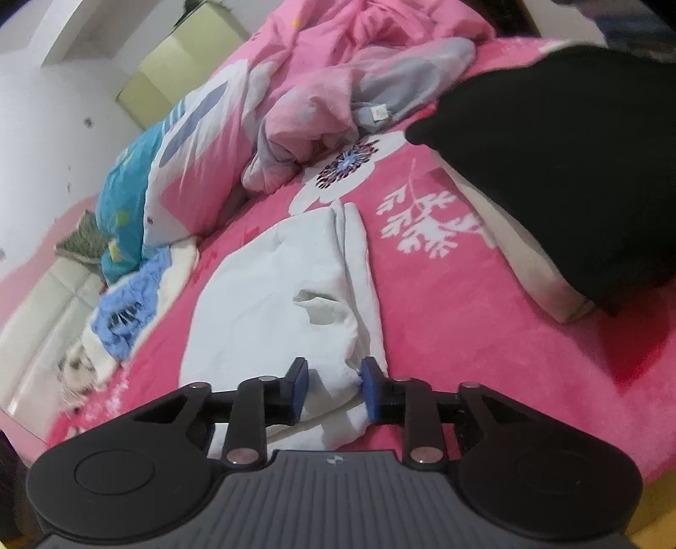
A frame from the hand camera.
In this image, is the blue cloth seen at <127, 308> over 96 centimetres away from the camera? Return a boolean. false
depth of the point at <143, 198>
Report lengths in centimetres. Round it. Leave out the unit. 71
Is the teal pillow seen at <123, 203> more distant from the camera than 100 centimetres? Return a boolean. false
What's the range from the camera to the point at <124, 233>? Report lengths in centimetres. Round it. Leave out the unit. 74
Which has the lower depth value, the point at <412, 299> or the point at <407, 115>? point at <412, 299>
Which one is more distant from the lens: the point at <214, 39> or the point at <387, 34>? point at <214, 39>
